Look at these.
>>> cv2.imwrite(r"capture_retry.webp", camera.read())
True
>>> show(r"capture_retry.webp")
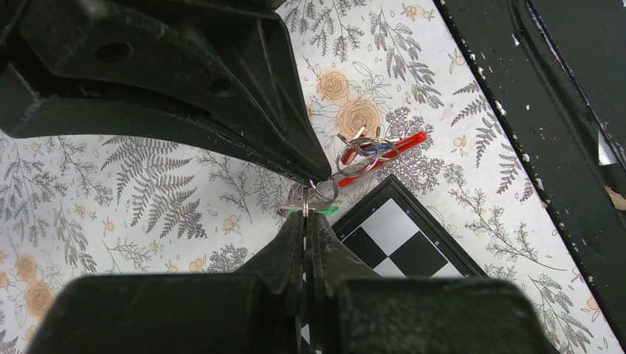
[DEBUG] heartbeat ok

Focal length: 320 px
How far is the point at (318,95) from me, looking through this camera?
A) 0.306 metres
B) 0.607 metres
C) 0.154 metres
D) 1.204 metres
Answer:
A)
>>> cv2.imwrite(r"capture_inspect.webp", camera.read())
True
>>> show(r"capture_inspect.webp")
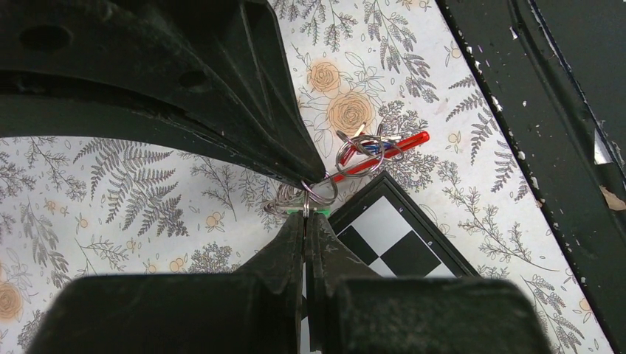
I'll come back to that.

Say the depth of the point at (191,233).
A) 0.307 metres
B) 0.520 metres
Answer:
A)
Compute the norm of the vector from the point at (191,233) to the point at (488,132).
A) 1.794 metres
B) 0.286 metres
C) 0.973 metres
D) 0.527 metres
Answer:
B)
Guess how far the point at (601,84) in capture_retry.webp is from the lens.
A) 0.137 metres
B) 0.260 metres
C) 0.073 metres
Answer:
B)
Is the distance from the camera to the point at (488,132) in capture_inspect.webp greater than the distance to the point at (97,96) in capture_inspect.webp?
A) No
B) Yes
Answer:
B)
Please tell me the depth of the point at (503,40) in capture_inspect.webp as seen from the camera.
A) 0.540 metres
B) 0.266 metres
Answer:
B)
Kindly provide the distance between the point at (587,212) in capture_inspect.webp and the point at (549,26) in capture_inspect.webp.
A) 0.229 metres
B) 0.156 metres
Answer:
B)
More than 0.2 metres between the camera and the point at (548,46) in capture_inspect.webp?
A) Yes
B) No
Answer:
A)
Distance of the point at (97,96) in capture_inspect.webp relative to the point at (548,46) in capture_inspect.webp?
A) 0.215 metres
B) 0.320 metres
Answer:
B)
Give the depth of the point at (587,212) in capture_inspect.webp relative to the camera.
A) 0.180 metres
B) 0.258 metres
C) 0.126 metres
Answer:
B)
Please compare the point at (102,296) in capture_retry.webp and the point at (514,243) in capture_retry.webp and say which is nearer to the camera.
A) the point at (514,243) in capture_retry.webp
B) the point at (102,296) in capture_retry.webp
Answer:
B)
